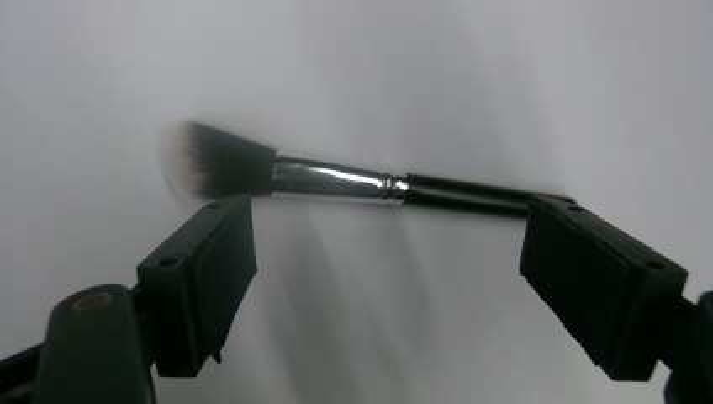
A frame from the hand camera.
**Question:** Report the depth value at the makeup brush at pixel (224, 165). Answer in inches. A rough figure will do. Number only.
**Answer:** 4

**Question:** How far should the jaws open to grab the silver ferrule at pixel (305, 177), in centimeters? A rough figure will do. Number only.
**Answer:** 1

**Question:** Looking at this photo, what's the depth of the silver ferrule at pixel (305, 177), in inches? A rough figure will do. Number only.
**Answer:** 5

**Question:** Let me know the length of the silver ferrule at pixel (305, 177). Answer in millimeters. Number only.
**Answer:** 47

